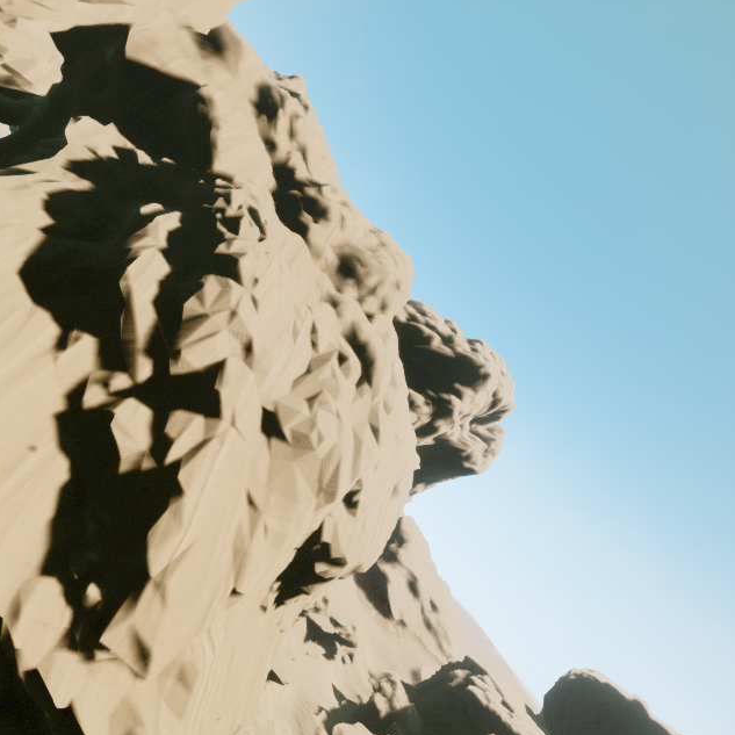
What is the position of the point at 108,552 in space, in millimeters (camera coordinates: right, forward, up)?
(-7240, 10423, -5164)

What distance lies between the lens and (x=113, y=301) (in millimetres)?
13461

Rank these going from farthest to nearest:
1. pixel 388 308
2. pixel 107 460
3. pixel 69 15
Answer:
pixel 388 308 > pixel 69 15 > pixel 107 460

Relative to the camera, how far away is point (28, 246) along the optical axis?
12369 millimetres

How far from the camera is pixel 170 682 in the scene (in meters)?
9.66

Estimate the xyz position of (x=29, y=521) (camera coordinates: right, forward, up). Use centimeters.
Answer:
(-879, 970, -402)

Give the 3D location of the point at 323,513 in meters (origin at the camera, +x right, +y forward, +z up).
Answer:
(-1.85, 15.69, -6.17)

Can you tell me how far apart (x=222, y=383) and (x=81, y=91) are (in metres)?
19.5

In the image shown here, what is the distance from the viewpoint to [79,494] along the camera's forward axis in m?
11.0

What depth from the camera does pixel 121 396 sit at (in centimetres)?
1246

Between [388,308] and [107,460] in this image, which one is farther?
[388,308]

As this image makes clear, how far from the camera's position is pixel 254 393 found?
1515 cm

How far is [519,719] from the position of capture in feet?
142

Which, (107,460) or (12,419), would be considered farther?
(107,460)

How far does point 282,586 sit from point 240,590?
654 cm

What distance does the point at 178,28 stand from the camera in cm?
2457

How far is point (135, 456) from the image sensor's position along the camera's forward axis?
1175 centimetres

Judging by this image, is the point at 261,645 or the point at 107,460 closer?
the point at 107,460

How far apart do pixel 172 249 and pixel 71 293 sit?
4119 mm

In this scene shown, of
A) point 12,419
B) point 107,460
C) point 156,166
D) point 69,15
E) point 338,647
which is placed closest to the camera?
point 12,419

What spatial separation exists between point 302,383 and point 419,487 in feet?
135

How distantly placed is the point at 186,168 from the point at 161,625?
74.2 feet

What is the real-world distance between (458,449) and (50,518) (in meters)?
42.0
